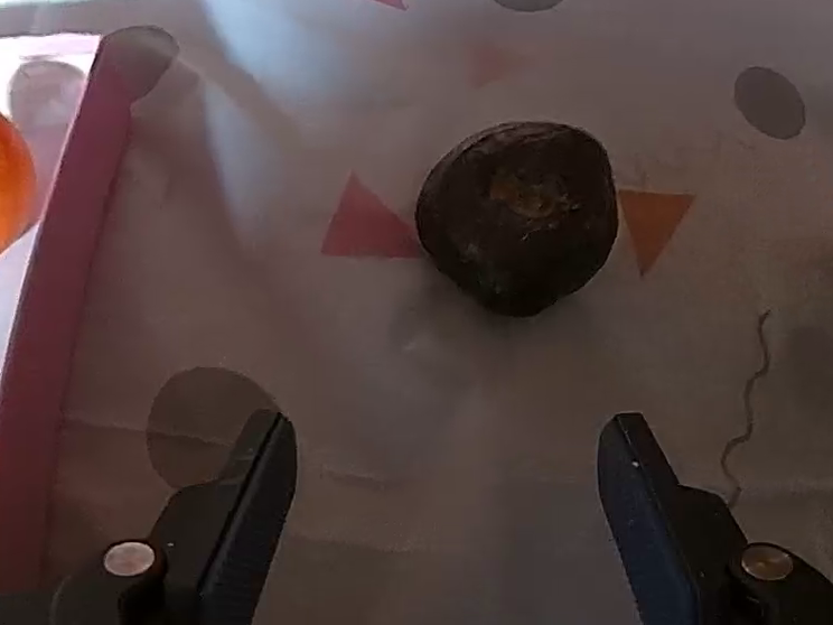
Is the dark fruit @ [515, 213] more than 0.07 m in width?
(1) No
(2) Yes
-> (1) No
